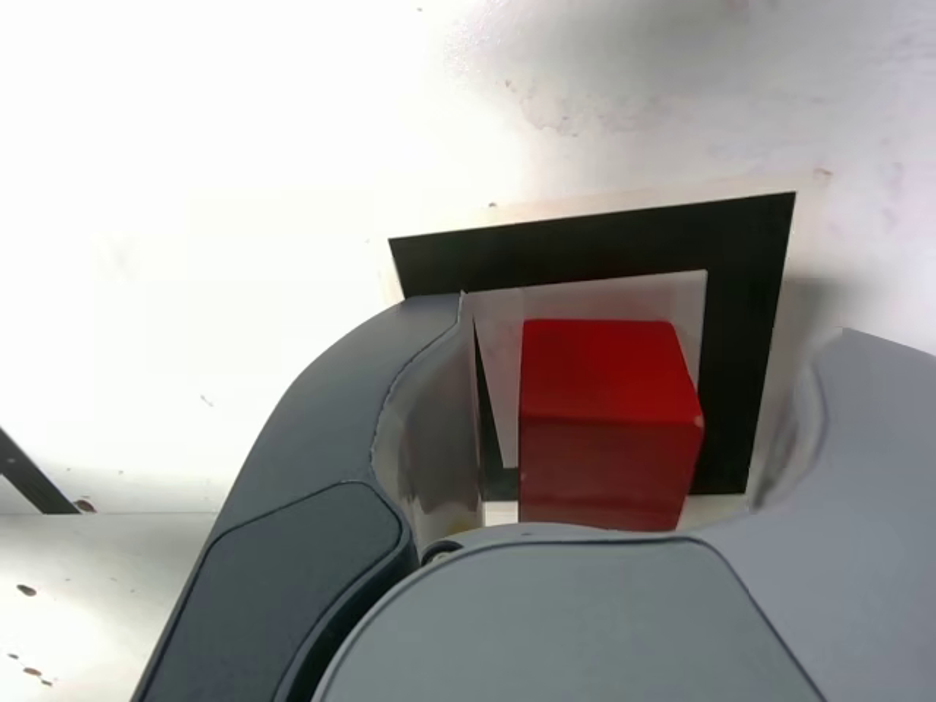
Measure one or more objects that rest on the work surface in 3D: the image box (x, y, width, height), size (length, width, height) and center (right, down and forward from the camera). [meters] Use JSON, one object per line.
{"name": "red cube", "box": [519, 320, 184, 211], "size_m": [0.039, 0.032, 0.043], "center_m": [0.034, 0.016, 0.147]}

